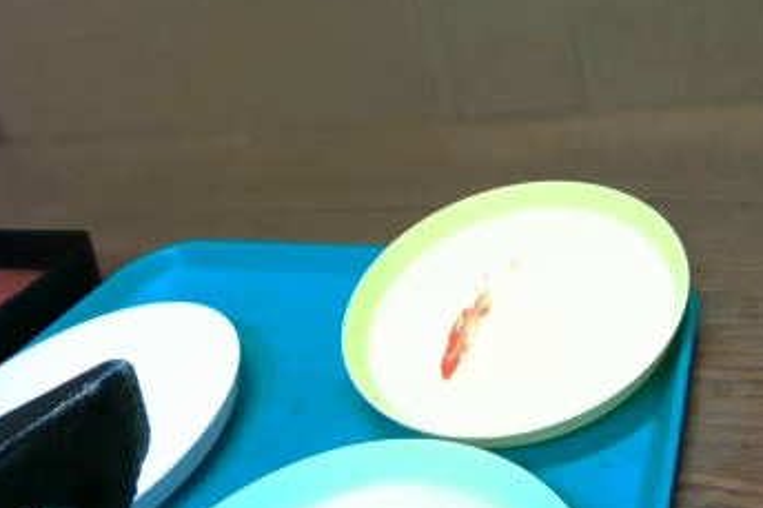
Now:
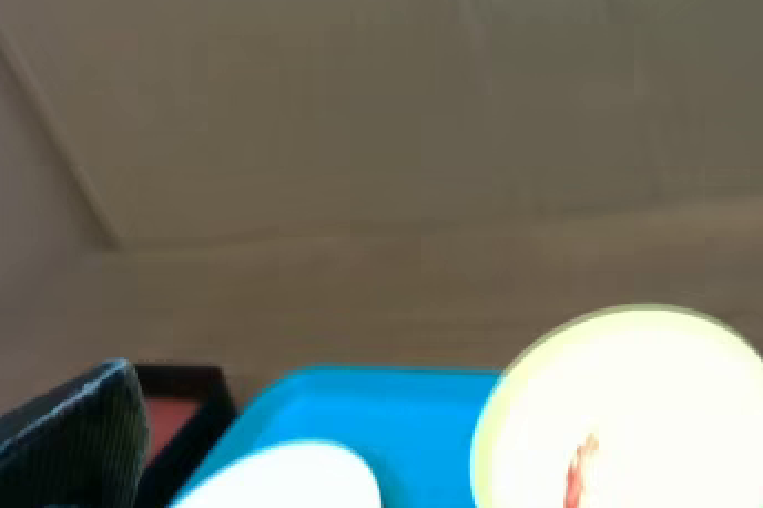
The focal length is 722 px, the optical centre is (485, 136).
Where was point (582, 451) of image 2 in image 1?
[468, 314]
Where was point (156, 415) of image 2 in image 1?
[10, 284]
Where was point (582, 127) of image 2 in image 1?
[510, 23]
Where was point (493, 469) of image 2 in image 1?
[369, 331]
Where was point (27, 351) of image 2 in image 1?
out of view
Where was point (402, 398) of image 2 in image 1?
[284, 271]
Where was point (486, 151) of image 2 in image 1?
[408, 46]
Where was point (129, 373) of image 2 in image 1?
on the gripper
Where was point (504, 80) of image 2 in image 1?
out of view
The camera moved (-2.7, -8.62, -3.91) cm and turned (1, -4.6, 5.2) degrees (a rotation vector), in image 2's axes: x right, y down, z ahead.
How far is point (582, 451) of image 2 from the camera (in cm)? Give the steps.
In image 1: (468, 314)
Lens distortion: small
Without the rotation = (468, 314) rotated by (-1, 4.6, -5.2) degrees = (543, 326)
Disparity in y = 326 − 451 = -125 px
Pixels from centre = 326 − 136 = 190 px
Depth = (focal length × move down − pixels from centre × move ahead) / disparity = (722 × (-8.62) − 190 × (-3.91)) / (-125) = (-6223.64 − (-742.9)) / (-125) = -5480.74 / (-125) = 43.8 cm
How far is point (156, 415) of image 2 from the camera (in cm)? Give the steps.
In image 1: (10, 284)
Lens distortion: small
Without the rotation = (10, 284) rotated by (-1, 4.6, -5.2) degrees = (102, 328)
Disparity in y = 328 − 415 = -87 px
Pixels from centre = 328 − 136 = 192 px
Depth = (focal length × move down − pixels from centre × move ahead) / disparity = (722 × (-8.62) − 192 × (-3.91)) / (-87) = (-6223.64 − (-750.72)) / (-87) = -5472.92 / (-87) = 62.9 cm
